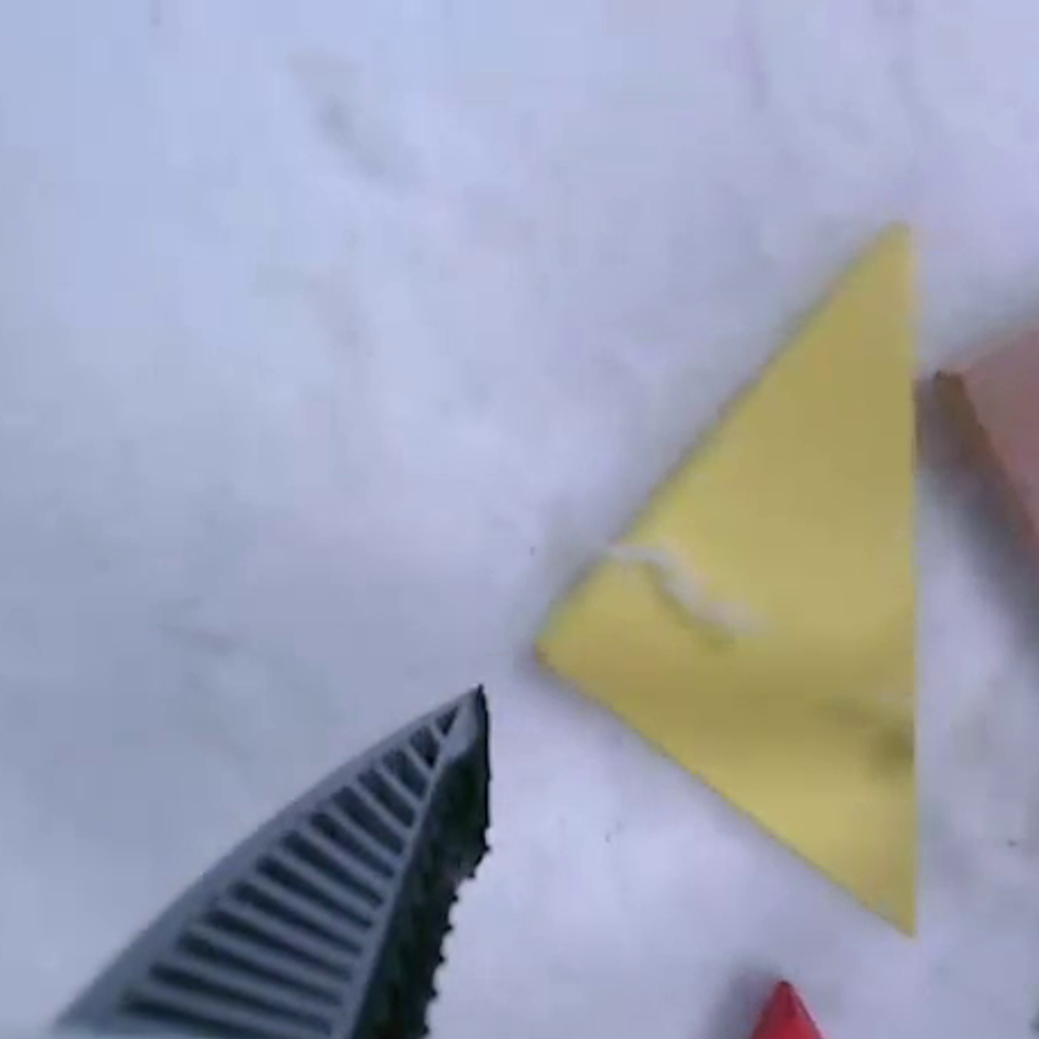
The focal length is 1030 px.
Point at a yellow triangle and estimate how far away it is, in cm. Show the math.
Position in the image: (778, 618)
Endpoints: (579, 579), (917, 579)
Size in the image = 917 - 579 = 338 px
Physical size ≈ 4.0 cm
Distance = focal length * physical size / size in the image = 1030 * 4.0 / 338 = 12.2 cm
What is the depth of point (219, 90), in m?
0.115
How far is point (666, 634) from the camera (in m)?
0.129
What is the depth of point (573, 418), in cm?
12.6
